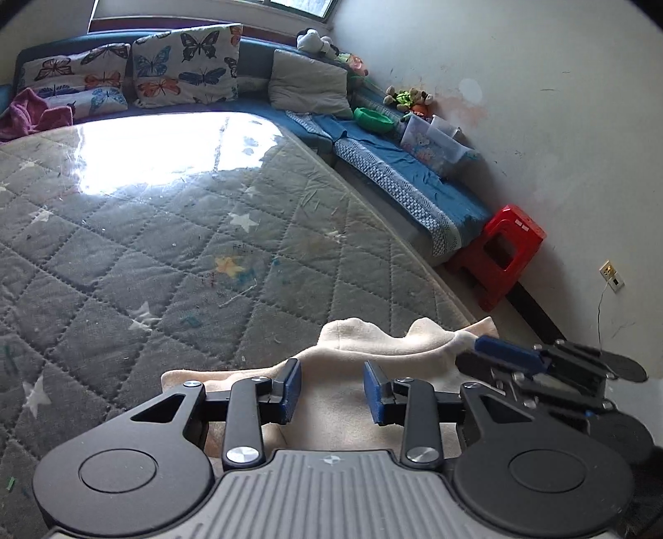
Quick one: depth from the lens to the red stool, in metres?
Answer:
1.460 m.
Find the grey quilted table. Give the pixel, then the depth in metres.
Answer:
x=165, y=248, 0.205 m
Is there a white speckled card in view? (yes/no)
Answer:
No.
